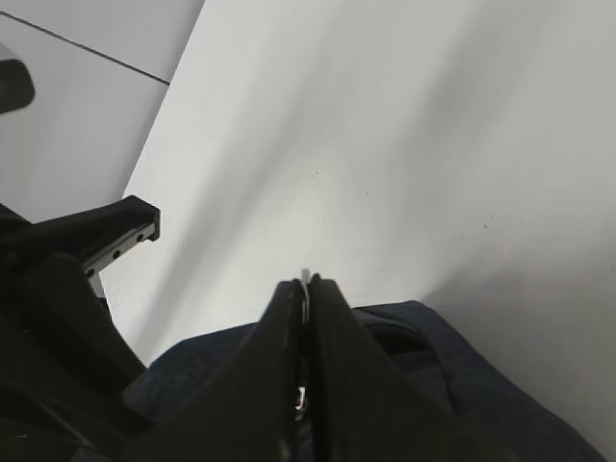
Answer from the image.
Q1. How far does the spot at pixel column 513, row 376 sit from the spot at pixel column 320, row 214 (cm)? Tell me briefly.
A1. Around 19.6 cm.

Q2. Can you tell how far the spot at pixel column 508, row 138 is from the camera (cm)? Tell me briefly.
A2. 28.1 cm.

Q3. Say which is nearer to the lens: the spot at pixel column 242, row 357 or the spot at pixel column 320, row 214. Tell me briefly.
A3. Closer: the spot at pixel column 242, row 357

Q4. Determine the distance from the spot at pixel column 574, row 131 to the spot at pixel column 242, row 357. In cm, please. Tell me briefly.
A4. 23.9 cm

